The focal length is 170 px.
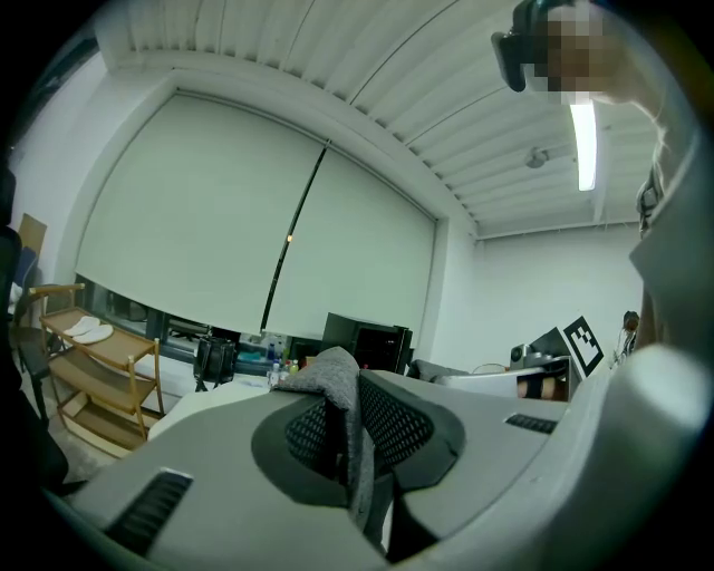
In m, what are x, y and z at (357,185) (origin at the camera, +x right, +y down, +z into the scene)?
(-0.002, -0.979, 1.494)

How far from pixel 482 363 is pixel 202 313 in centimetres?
330.5

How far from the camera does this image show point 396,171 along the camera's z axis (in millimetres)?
1548

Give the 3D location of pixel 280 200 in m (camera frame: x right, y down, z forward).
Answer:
(-0.584, -0.653, 1.129)

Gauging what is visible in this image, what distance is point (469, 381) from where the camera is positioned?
0.12 metres

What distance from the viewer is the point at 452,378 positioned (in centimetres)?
12.7

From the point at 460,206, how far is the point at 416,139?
3.973 feet

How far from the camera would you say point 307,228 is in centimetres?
124.7

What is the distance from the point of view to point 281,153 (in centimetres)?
110.4

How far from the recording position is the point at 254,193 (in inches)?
40.38

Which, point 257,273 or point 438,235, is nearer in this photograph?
point 257,273

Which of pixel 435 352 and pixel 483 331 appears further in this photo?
pixel 483 331

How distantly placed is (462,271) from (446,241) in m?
0.56

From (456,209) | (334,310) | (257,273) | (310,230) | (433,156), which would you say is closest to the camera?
(257,273)

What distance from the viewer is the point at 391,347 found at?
1.00 metres

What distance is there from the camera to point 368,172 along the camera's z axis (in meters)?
1.57

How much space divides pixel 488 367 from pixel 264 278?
2.94 m

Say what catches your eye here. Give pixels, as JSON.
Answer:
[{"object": "grey fabric strap", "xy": [341, 384]}]
